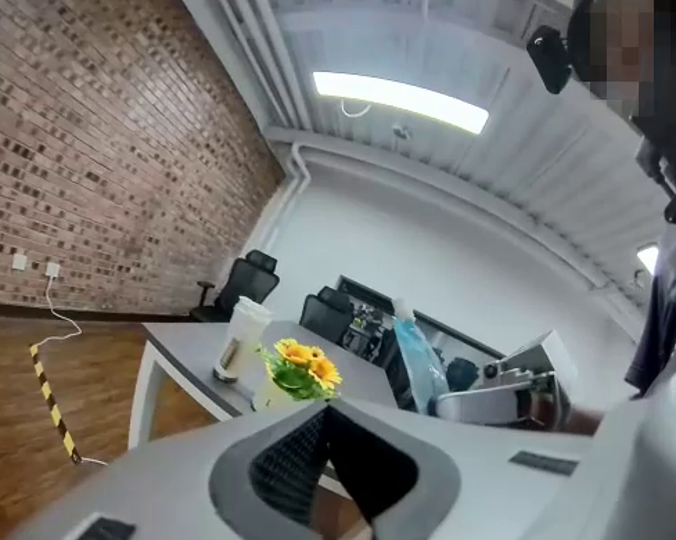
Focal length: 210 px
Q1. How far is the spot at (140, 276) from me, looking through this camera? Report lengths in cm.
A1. Looks like 137.7 cm.

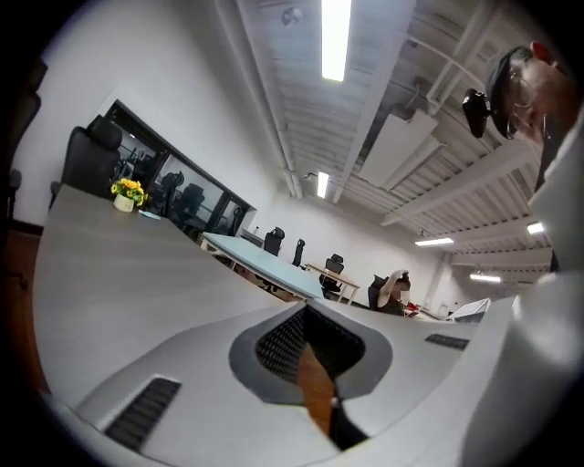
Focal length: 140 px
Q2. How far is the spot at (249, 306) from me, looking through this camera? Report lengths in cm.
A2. Looks like 47.7 cm.

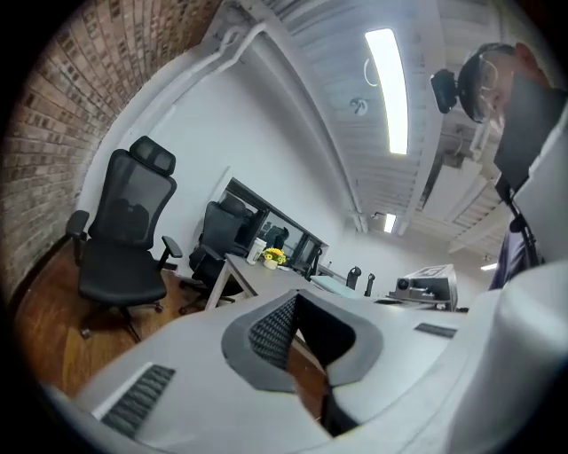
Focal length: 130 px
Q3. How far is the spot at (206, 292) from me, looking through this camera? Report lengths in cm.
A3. Looks like 113.1 cm.

